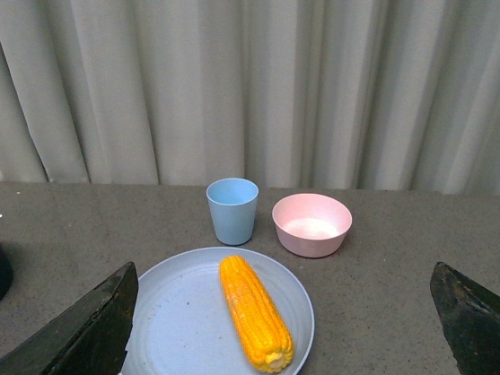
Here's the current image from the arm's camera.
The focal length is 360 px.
1. What forward distance along the gripper's axis separates the fingertips from the corn in mm?
187 millimetres
2. Which direction along the image's vertical axis must the gripper shift to point at the corn?
down
